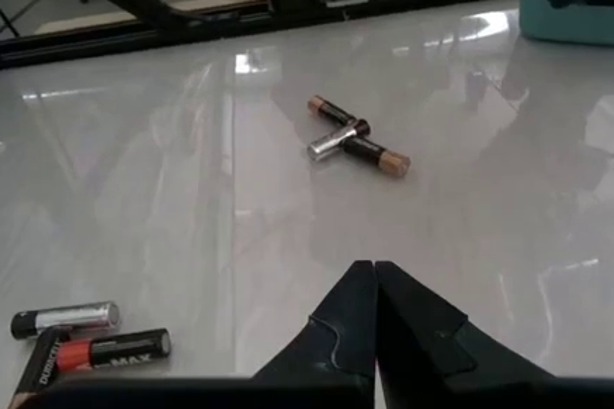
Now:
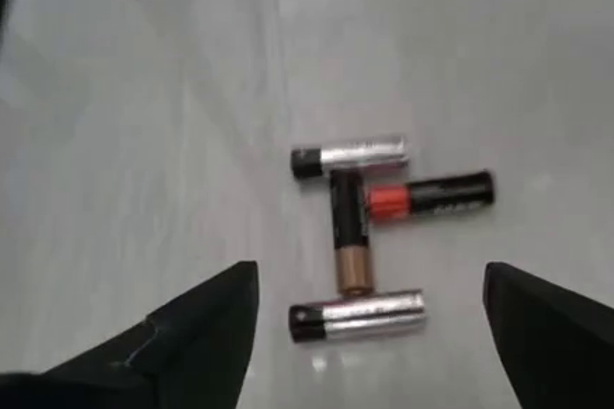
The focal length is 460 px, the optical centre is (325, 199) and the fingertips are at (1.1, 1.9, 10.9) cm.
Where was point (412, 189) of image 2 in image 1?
[93, 344]
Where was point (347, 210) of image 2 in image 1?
[38, 363]
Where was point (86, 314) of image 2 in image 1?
out of view
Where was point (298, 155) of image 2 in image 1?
[18, 319]
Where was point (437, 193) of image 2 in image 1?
[113, 347]
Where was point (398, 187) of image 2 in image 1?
[84, 343]
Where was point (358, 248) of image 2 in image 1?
[29, 395]
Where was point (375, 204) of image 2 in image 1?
[62, 358]
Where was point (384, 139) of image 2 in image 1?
[90, 306]
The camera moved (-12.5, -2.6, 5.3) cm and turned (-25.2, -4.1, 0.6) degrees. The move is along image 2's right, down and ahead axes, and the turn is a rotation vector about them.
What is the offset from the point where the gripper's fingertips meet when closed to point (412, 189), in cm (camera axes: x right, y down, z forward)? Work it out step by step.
Same point in image 1: (93, 344)
Lens distortion: small
Without the rotation = (93, 344) rotated by (25.2, 4.1, -0.6) degrees = (141, 138)
Disparity in x = 141 − 412 = -271 px
Pixels from centre = 141 − 325 = -184 px
Depth = (focal length × move right − pixels from centre × move ahead) ÷ disparity = (460 × (-12.5) − (-184) × 5.3) ÷ (-271) = (-5750 − (-975.2)) ÷ (-271) = -4774.8 ÷ (-271) = 17.6 cm
Right of the camera = (x − centre x) × depth ÷ focal length = (412 − 325) × 17.6 ÷ 460 = 3.3 cm
Down from the camera = (y − centre y) × depth ÷ focal length = (189 − 199) × 17.6 ÷ 460 = -0.4 cm
From the fingertips = (right, down, depth) − fingertips = (3.3, -0.4, 17.6) − (1.1, 1.9, 10.9) = (2.2, -2.3, 6.7) cm
Between the fingers? no
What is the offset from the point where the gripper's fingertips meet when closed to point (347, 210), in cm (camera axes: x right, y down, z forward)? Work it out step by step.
Same point in image 1: (38, 363)
Lens distortion: small
Without the rotation = (38, 363) rotated by (25.2, 4.1, -0.6) degrees = (96, 154)
Disparity in x = 96 − 347 = -251 px
Pixels from centre = 96 − 325 = -229 px
Depth = (focal length × move right − pixels from centre × move ahead) ÷ disparity = (460 × (-12.5) − (-229) × 5.3) ÷ (-251) = (-5750 − (-1213.7)) ÷ (-251) = -4536.3 ÷ (-251) = 18.1 cm
Right of the camera = (x − centre x) × depth ÷ focal length = (347 − 325) × 18.1 ÷ 460 = 0.9 cm
Down from the camera = (y − centre y) × depth ÷ focal length = (210 − 199) × 18.1 ÷ 460 = 0.4 cm
From the fingertips = (right, down, depth) − fingertips = (0.9, 0.4, 18.1) − (1.1, 1.9, 10.9) = (-0.2, -1.5, 7.2) cm
Between the fingers? no
